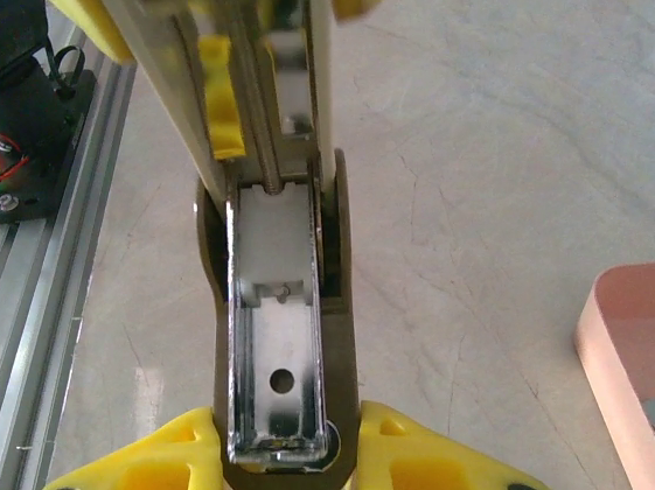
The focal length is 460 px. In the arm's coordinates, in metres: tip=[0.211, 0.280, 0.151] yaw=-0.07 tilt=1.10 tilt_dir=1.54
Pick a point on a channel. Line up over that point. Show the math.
Channel: pixel (276, 324)
Spot straight below the gripper: (283, 440)
Gap right in the picture ≈ 0.001 m
Gap up in the picture ≈ 0.014 m
Picture right, in the arm's axes = (cos(yaw), sin(yaw)) = (cos(-0.07), sin(-0.07)) = (0.998, -0.070)
Picture up, in the arm's axes = (-sin(yaw), cos(yaw)) = (0.070, 0.998)
Move = gap right · picture right + gap up · picture up = 0.001 · (0.998, -0.070) + 0.014 · (0.070, 0.998) = (0.002, 0.014) m
Goal = tip + move = (0.211, 0.280) + (0.002, 0.014) = (0.213, 0.294) m
Length of the move = √(0.002² + 0.014²) = 0.014 m
Lined up to begin with (within 0.02 m)? 0.014 < 0.02, so yes
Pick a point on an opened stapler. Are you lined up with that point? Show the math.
Opened stapler: pixel (342, 260)
Spot straight below the gripper: (283, 440)
Gap right in the picture ≈ 0.013 m
Gap up in the picture ≈ 0.026 m
Picture right, in the arm's axes = (cos(yaw), sin(yaw)) = (cos(-0.07), sin(-0.07)) = (0.998, -0.070)
Picture up, in the arm's axes = (-sin(yaw), cos(yaw)) = (0.070, 0.998)
Move = gap right · picture right + gap up · picture up = 0.013 · (0.998, -0.070) + 0.026 · (0.070, 0.998) = (0.015, 0.025) m
Goal = tip + move = (0.211, 0.280) + (0.015, 0.025) = (0.226, 0.305) m
Length of the move = √(0.015² + 0.025²) = 0.029 m
Lined up (within 0.02 m)? 0.029 ≥ 0.02, so no
